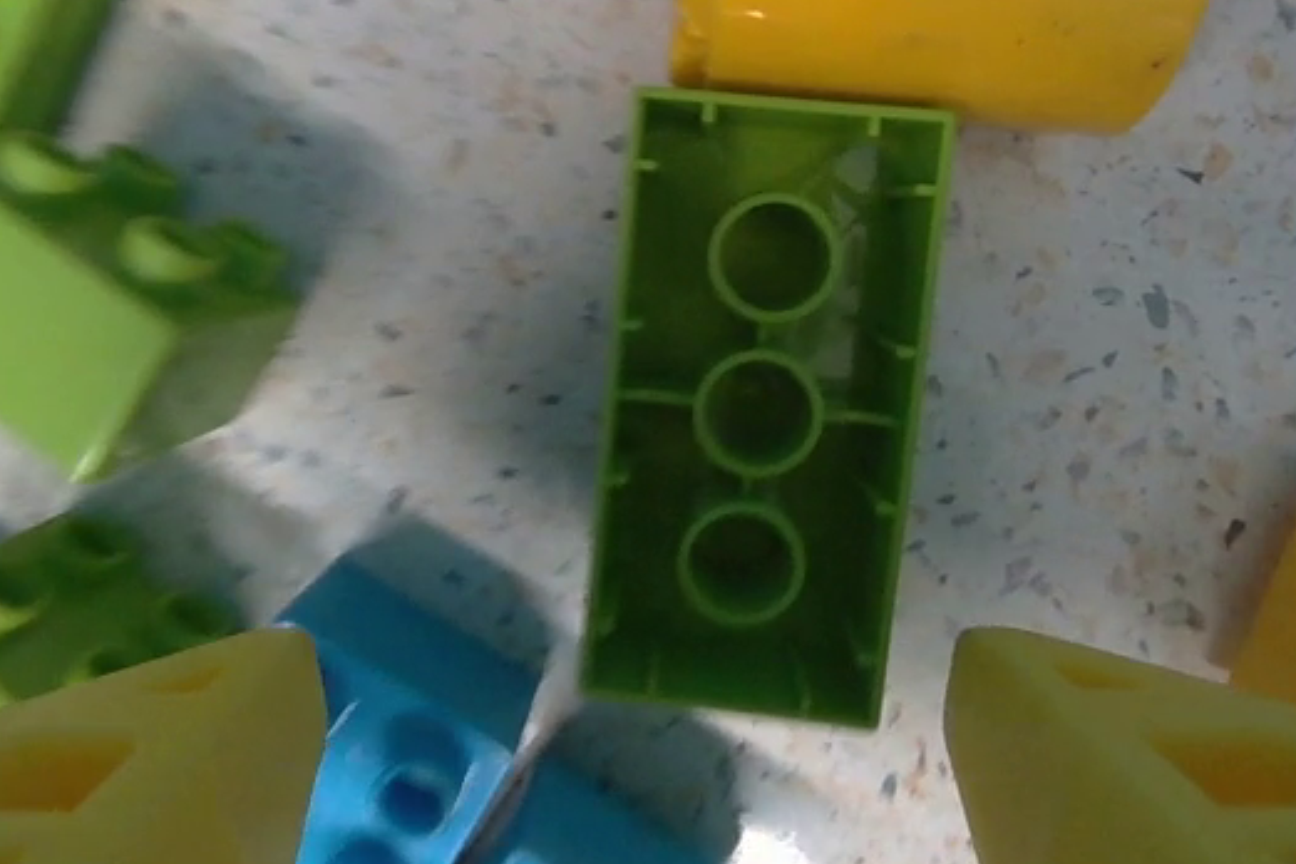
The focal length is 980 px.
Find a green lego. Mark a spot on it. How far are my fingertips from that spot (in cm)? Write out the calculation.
Where the fingertips would meet: pixel (631, 676), depth ≈ 9.3 cm
Green lego: pixel (788, 217), depth ≈ 10.3 cm
Forward = object depth - fingertip depth = 10.3 - 9.3 = 1.0 cm
Right of the fingertips ≈ 1.7 cm
Down from the fingertips ≈ -4.5 cm
Distance = √(forward² + right² + down²) = √(1.0² + 1.7² + (-4.5)²) = 4.9 cm
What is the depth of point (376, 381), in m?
0.12
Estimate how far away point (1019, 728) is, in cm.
7.8
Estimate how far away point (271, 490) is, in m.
0.13
